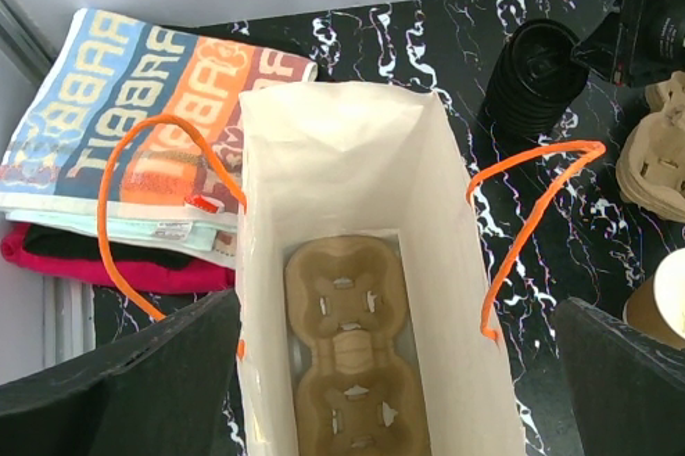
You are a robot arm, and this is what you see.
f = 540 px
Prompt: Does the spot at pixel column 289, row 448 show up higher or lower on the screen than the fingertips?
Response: Lower.

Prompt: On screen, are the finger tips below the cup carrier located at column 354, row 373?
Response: Nope.

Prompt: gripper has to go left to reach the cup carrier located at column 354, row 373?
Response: Yep.

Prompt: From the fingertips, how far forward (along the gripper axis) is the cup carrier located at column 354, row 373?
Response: 13.3 cm.

